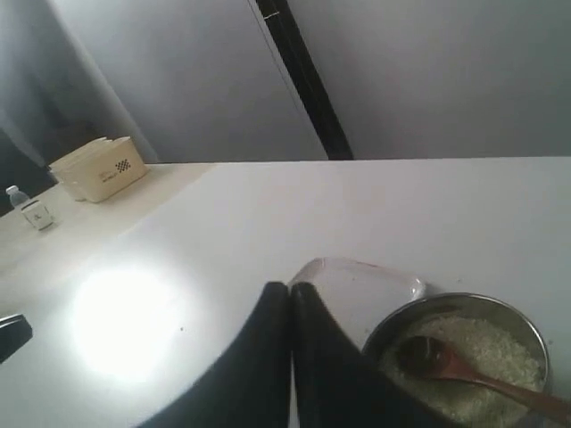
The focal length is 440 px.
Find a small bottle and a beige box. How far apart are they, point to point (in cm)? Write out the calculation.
Small bottle: at (34, 212), depth ≈ 166.0 cm
Beige box: at (98, 168), depth ≈ 164.9 cm
Offset in the image plane ≈ 29.2 cm
Depth offset = 166.0 − 164.9 = 1.1 cm
Distance = √(offset in the image plane² + depth offset²) = √(29.2² + 1.1²) = 29.2 cm
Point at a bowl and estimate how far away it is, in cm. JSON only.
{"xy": [446, 303], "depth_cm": 38.7}
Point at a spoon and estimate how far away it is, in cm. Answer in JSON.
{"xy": [481, 379], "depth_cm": 31.6}
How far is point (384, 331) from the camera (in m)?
0.388
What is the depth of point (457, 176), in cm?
66.1
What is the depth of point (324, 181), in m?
0.865
